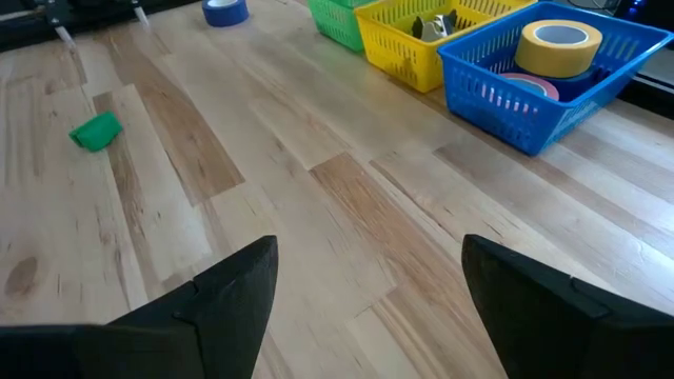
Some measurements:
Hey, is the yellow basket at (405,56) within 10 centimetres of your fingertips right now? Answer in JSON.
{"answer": false}
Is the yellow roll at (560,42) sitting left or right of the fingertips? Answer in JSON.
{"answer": "right"}
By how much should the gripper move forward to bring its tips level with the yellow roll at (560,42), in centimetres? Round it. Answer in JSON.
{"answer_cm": 22}
